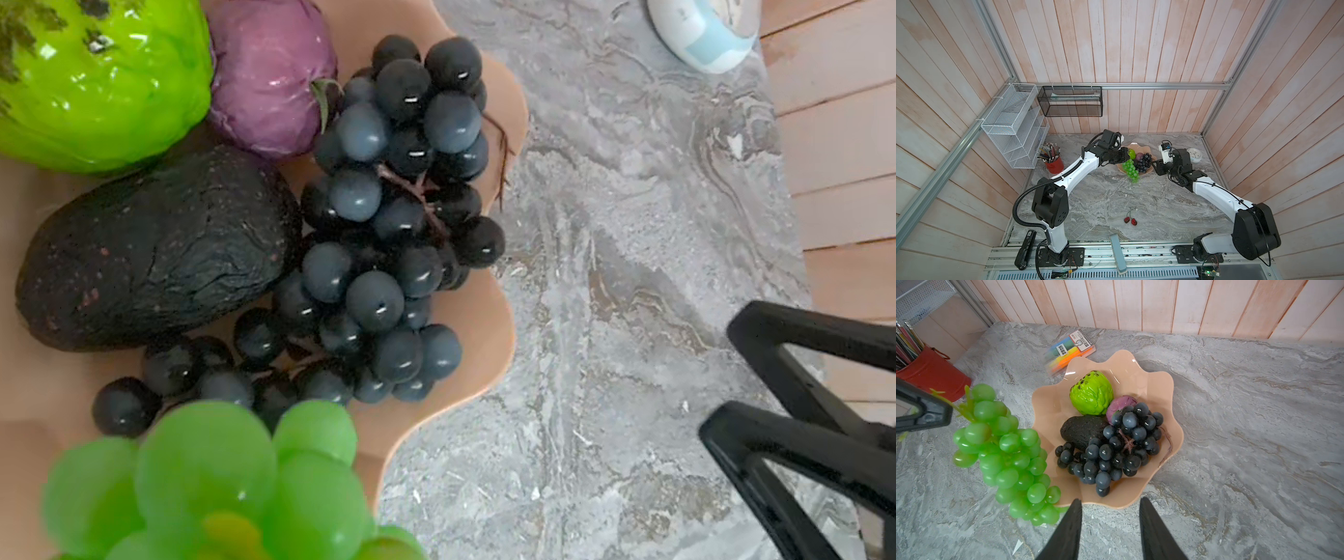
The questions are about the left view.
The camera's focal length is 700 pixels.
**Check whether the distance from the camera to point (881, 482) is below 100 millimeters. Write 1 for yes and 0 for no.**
0

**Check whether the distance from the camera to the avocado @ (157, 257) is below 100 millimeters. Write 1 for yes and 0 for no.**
0

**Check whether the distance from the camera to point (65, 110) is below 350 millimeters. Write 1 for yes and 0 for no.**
1

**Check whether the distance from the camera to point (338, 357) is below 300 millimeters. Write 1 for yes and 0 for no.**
1

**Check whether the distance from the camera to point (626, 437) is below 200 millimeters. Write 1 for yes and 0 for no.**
0

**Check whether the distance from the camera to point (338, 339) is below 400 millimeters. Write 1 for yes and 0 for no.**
1

